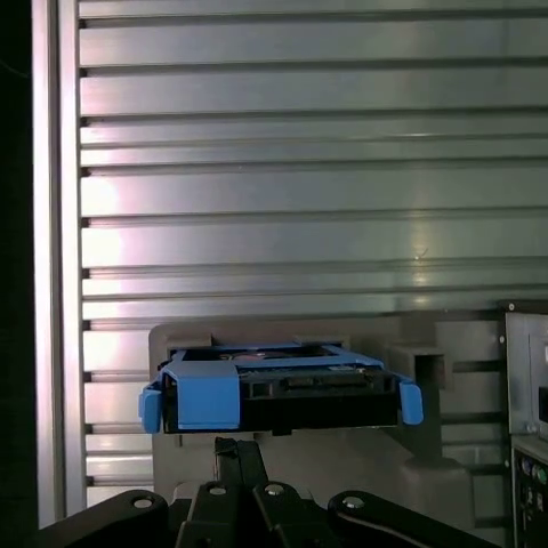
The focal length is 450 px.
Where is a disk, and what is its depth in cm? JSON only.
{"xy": [279, 389], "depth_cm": 19.2}
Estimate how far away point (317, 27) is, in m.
0.352
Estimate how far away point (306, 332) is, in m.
0.341
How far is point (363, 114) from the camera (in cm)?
35.2
